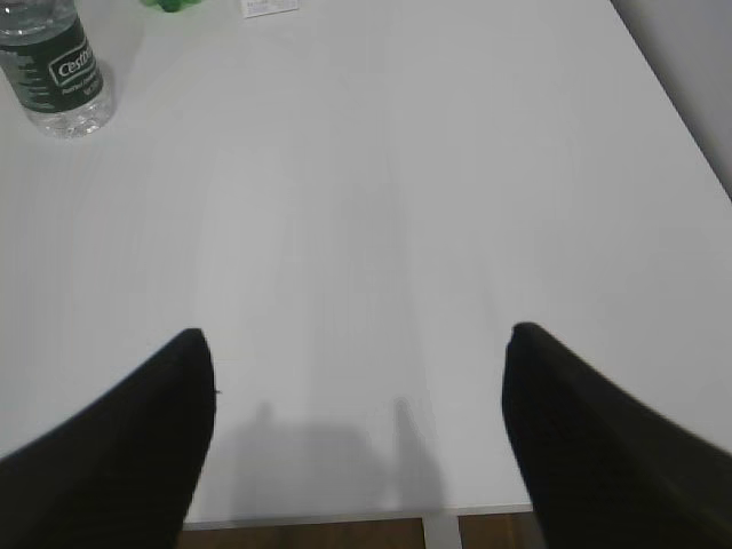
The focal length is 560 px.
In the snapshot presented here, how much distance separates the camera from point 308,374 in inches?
13.21

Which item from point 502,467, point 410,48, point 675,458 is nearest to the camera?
point 675,458

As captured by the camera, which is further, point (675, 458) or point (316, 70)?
point (316, 70)

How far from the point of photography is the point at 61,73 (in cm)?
40.7

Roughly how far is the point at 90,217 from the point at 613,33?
19.25 inches

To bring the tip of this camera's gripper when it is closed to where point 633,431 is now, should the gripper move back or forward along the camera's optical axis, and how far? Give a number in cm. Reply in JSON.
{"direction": "back", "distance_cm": 4.3}

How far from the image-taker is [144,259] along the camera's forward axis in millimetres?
383

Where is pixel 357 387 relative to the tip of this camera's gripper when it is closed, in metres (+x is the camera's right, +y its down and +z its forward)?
(-0.005, 0.053, 0.209)

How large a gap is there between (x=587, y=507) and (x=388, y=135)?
1.295ft

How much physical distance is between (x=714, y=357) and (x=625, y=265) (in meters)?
0.08

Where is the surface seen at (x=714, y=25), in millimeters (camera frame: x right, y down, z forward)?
(275, -181, 449)

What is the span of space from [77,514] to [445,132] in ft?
1.39

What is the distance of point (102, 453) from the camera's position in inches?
2.95

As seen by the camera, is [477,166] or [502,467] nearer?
[502,467]

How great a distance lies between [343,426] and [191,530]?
9.2cm

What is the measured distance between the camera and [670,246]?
1.282ft

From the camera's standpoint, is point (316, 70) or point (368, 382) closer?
point (368, 382)

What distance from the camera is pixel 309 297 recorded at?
36.6cm

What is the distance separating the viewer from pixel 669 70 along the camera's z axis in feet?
1.68

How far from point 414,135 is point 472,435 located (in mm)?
243

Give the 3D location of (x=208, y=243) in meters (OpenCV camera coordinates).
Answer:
(-0.111, -0.007, 0.391)

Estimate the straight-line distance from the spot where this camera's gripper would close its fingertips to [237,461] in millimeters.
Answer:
217

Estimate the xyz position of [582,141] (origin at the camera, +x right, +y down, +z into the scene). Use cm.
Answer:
(17.1, -9.0, 45.1)

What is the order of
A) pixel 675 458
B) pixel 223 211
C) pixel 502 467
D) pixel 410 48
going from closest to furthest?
1. pixel 675 458
2. pixel 502 467
3. pixel 223 211
4. pixel 410 48

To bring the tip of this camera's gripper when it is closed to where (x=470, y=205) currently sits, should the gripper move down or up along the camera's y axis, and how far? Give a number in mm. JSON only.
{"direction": "up", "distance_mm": 61}

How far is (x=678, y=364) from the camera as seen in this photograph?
33.9 centimetres

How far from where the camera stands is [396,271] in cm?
37.8
